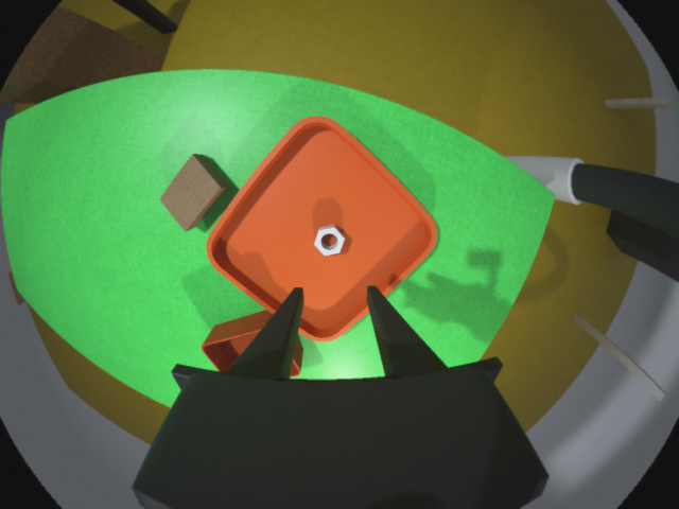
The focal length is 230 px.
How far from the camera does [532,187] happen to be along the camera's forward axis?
0.282 m

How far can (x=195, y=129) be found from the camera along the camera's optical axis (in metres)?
0.238

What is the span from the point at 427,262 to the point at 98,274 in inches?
24.37

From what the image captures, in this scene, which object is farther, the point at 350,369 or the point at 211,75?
the point at 350,369

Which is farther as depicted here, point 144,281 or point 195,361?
point 195,361

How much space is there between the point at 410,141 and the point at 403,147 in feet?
0.041

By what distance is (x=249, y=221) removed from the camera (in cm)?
28.1

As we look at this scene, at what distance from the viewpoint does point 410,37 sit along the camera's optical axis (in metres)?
0.751

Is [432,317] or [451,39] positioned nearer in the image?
[432,317]

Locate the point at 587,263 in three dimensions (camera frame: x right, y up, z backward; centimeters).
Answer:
(220.7, -8.0, -124.1)

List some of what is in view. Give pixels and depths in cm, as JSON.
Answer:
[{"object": "nut", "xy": [329, 248], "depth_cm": 28.7}, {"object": "tray", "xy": [309, 203], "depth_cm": 27.8}, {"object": "box", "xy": [193, 191], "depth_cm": 23.9}]

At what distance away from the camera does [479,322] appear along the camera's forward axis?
1.185 ft

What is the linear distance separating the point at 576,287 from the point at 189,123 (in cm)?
261.7

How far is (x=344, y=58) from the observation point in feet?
2.610

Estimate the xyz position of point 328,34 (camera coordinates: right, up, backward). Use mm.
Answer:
(-52, 1019, -743)

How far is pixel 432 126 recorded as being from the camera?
0.831ft

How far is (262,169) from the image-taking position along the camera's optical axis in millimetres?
241

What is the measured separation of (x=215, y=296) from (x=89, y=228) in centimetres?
32.1
